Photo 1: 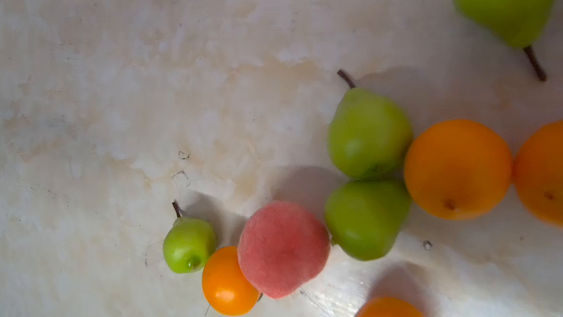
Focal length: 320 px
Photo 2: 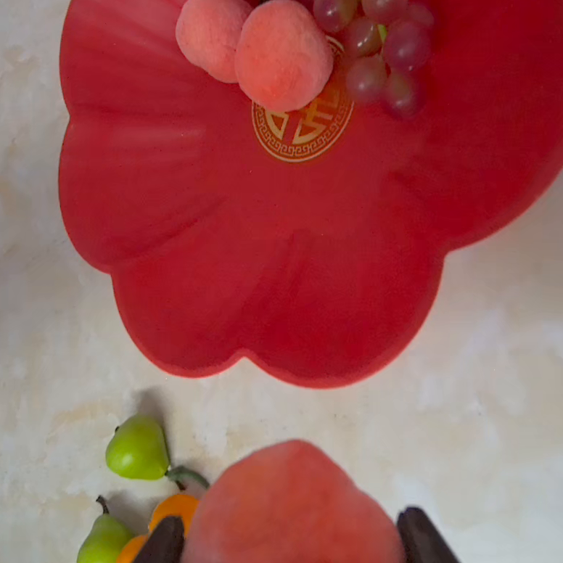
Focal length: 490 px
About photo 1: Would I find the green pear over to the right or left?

Right.

